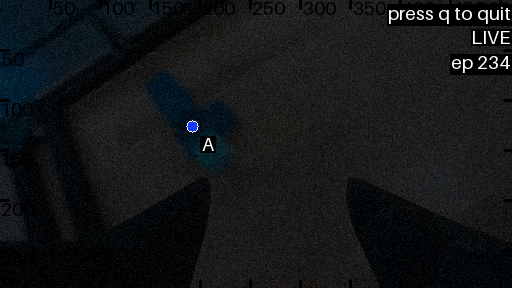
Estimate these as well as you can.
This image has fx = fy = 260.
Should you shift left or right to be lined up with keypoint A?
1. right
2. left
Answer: 2
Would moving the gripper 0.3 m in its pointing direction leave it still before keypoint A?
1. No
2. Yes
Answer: 1
